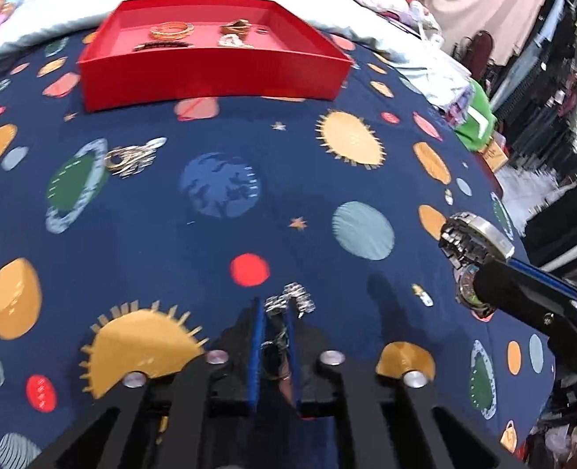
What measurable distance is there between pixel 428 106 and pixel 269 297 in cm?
40.9

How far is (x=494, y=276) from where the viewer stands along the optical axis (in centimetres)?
8.8

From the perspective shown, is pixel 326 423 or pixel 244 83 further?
pixel 244 83

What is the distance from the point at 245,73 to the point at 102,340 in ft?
0.708

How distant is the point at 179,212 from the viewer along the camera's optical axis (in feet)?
0.489

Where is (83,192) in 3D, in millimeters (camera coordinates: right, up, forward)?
(-128, 27, 134)

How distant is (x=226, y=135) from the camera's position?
190mm

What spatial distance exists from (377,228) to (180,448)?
17.9cm

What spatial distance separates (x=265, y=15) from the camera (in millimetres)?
326

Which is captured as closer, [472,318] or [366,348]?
[366,348]

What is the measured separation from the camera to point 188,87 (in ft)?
0.614

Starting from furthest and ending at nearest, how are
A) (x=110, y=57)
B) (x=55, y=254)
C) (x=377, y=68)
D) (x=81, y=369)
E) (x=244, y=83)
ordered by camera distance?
(x=377, y=68)
(x=244, y=83)
(x=110, y=57)
(x=55, y=254)
(x=81, y=369)

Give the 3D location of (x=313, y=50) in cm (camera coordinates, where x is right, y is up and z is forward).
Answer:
(3.2, 21.4, 26.4)

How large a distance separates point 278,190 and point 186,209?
0.203 ft

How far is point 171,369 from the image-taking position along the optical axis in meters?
0.107

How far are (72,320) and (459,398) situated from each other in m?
0.249

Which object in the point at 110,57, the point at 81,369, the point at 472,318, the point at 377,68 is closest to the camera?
the point at 81,369

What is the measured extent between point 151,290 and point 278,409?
0.286 ft

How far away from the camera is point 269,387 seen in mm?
118

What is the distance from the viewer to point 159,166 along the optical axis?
0.524 feet

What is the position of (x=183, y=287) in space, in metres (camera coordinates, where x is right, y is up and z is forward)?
(-0.053, -0.027, 0.129)

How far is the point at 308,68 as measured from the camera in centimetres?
21.0

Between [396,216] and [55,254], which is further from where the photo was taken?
[396,216]
